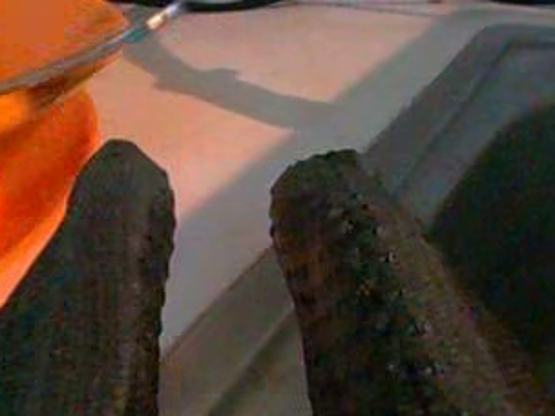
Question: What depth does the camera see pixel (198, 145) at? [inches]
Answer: 11.4

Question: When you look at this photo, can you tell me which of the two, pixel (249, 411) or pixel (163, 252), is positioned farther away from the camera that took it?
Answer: pixel (249, 411)

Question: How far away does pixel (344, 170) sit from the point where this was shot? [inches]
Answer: 3.7

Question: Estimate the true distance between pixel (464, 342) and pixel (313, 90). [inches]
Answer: 11.0

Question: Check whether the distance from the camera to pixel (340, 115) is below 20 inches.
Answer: yes

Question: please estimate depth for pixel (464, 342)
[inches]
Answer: 2.7

